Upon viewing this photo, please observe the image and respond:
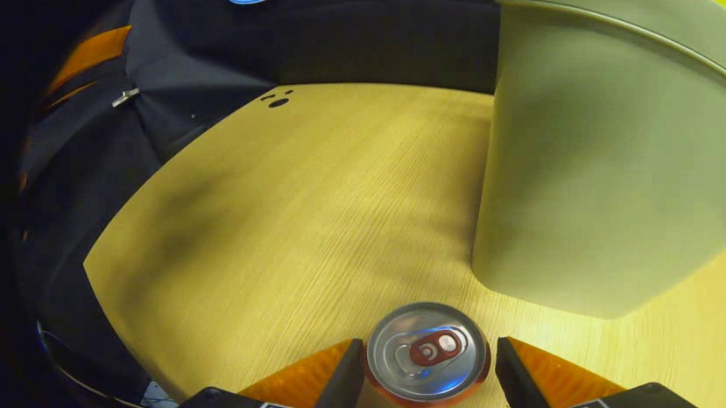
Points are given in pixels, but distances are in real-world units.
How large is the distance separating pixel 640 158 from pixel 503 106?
7.2cm

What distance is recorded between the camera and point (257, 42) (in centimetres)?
58.7

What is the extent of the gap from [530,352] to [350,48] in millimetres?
667

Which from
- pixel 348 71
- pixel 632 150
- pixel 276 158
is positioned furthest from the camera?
pixel 348 71

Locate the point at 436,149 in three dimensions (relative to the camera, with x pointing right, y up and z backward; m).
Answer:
(0.103, 0.091, -0.390)

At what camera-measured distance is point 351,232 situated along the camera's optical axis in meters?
0.298

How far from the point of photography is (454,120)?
0.451m

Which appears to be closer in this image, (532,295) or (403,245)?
(532,295)

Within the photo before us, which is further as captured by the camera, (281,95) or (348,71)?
(281,95)

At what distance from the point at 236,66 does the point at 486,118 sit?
72.8 centimetres

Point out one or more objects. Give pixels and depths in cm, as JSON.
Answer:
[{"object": "pop can", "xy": [427, 353], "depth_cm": 9.8}, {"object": "bin", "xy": [611, 158], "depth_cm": 8.5}, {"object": "tabletop", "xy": [287, 201], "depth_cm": 35.8}]

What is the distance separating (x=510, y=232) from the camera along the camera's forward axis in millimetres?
158

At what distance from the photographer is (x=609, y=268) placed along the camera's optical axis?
0.124 meters

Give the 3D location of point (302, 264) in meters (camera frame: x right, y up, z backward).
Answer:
(-0.064, -0.068, -0.278)

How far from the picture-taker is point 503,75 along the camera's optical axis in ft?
0.356

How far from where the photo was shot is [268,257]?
293mm

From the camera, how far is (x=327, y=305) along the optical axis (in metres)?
0.238

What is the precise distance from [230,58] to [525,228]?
34.71 inches
